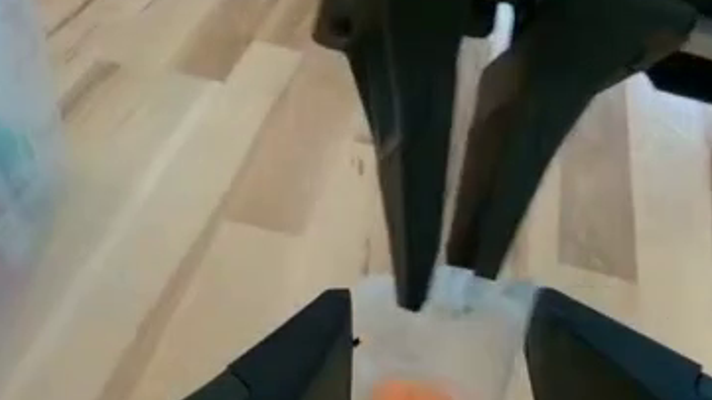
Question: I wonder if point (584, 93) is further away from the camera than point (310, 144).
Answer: no

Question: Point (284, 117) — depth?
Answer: ~40.7 centimetres

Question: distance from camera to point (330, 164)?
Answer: ~38.0 centimetres

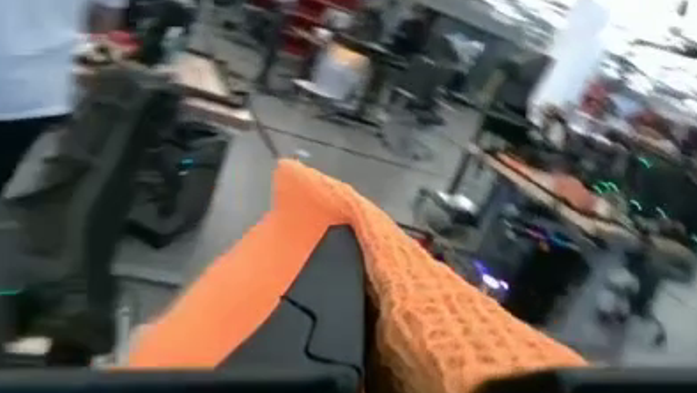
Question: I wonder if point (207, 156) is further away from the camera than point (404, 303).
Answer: yes

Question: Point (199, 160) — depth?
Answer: ~270.9 centimetres

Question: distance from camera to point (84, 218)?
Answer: ~38.5 centimetres

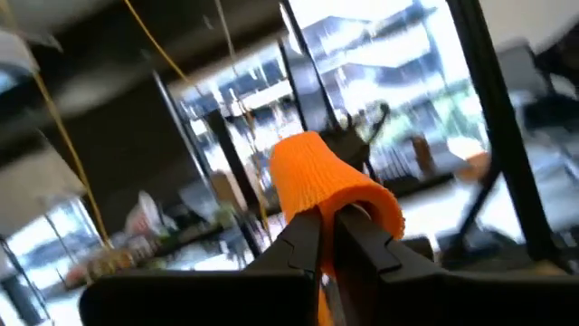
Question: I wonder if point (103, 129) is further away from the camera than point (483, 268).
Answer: yes

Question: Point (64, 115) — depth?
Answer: ~354.7 centimetres

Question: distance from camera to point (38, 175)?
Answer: ~381.8 centimetres

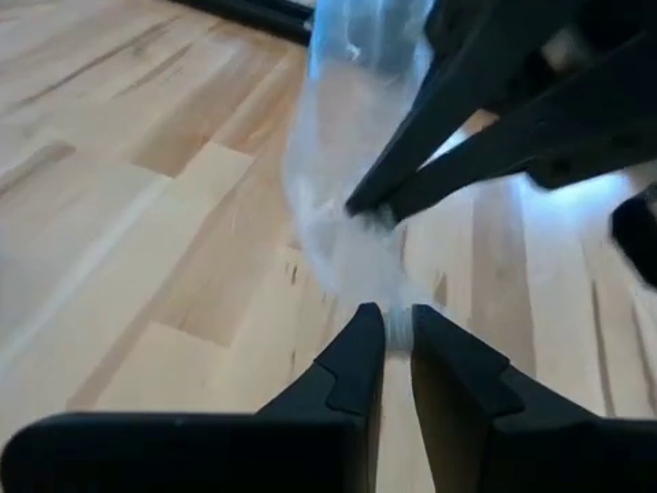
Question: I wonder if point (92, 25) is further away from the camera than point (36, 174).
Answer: yes

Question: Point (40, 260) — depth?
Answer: ~24.8 centimetres

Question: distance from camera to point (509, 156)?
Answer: ~11.7 centimetres

